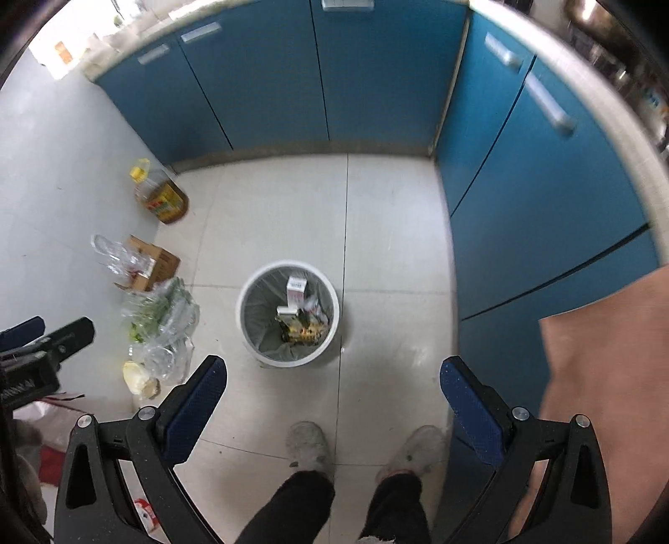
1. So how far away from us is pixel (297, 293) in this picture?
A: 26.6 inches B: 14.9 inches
A
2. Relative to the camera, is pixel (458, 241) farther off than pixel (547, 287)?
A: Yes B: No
A
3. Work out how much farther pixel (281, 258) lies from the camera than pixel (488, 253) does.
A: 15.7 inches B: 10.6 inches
A
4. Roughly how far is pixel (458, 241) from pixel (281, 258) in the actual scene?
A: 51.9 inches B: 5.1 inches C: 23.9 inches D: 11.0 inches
C
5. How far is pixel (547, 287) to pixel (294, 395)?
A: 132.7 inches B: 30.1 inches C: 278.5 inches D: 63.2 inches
B
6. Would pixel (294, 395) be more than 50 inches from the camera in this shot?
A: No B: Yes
A
